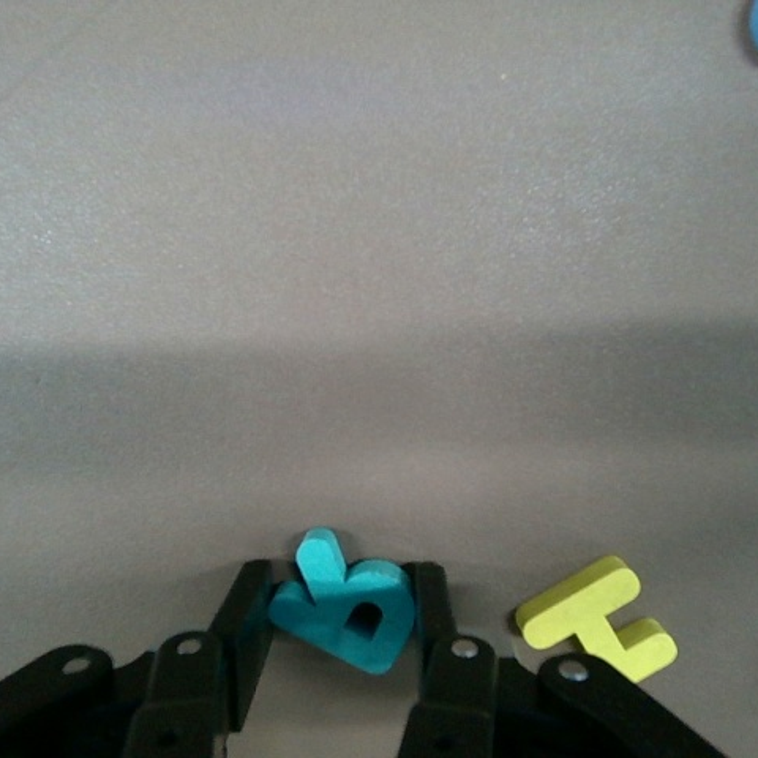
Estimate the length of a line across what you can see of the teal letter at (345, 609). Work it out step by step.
Physical size ≈ 2.4 cm
Endpoints: (324, 650), (371, 559)
Size in pixels = sqrt((371 - 324)^2 + (650 - 559)^2) = 102 px
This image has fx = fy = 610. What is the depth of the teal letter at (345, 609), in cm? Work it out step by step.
Distance from the camera = focal length * physical size / size in pixels = 610 * 2.4 / 102 = 14.4 cm
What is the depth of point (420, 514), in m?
0.154
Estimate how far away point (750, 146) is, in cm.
14.5
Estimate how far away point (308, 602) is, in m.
0.147
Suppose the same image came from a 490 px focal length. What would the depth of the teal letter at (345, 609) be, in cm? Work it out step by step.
Distance from the camera = focal length * physical size / size in pixels = 490 * 2.4 / 102 = 11.5 cm
